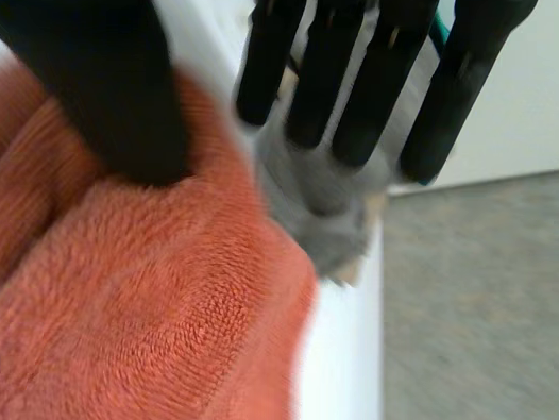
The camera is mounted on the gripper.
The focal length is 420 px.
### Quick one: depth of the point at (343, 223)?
0.401 meters.

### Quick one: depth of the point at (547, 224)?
0.746 meters.

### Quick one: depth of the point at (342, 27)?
0.124 meters.

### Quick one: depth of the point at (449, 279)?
0.759 meters.

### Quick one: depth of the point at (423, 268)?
0.793 meters.

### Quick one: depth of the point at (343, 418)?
0.484 meters.

